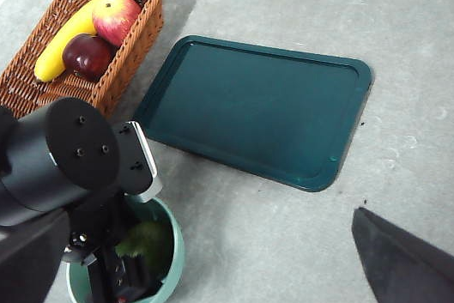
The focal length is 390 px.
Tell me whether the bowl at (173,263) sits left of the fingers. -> yep
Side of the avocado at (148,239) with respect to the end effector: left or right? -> left
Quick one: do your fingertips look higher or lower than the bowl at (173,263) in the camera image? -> higher
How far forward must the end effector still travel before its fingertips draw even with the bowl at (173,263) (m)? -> 0.163 meters
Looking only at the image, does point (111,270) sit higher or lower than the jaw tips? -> lower
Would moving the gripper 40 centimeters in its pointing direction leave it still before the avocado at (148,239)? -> nope
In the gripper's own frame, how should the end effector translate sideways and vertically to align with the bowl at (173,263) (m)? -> left: 0.032 meters; down: 0.156 meters
